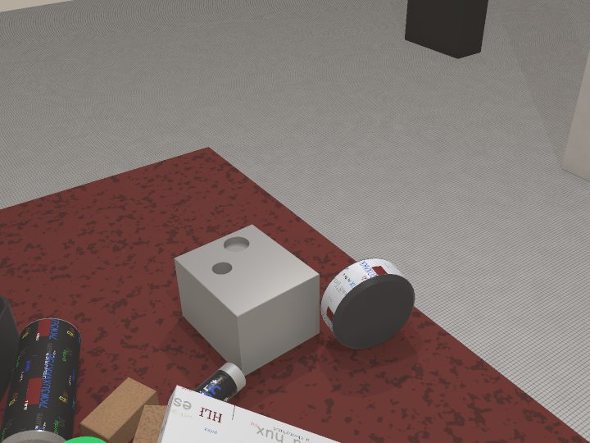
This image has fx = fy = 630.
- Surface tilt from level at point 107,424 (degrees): 0
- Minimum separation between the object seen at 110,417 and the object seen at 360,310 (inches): 6
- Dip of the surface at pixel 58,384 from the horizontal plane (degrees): 43
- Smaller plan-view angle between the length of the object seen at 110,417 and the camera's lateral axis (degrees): 60
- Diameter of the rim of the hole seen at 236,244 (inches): 1
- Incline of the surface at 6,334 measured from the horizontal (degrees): 90
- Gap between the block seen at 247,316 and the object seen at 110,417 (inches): 3
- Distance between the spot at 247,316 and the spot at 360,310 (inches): 4
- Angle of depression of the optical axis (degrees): 33
